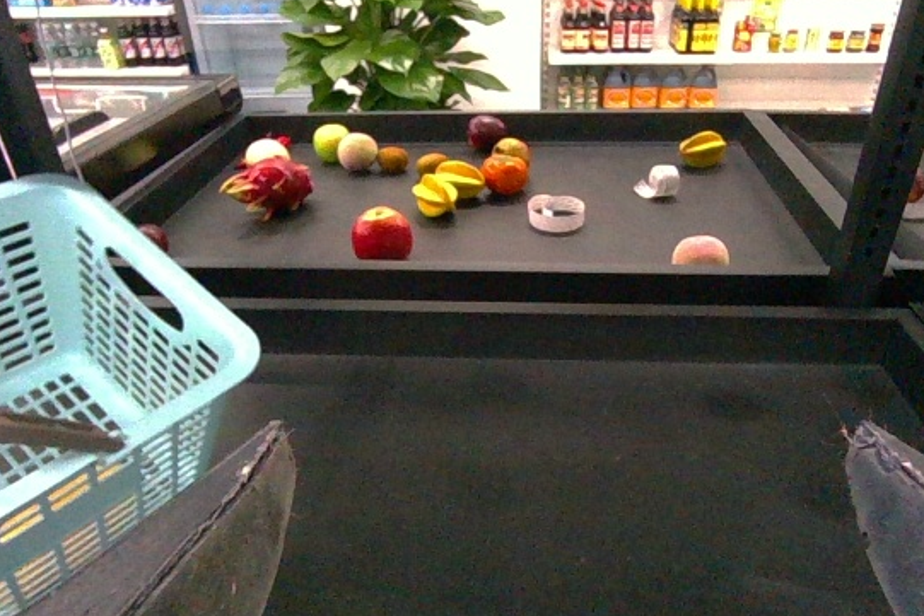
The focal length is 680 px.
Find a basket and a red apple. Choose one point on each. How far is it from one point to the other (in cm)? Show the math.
Basket: at (57, 338), depth ≈ 63.4 cm
Red apple: at (383, 231), depth ≈ 102.8 cm
Gap in the image plane ≈ 27.5 cm
Depth gap = 102.8 − 63.4 = 39.4 cm
Total distance = √(gap in the image plane² + depth gap²) = √(27.5² + 39.4²) = 48.0 cm
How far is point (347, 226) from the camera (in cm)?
117.5
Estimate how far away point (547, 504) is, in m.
0.65
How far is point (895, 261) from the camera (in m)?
0.91
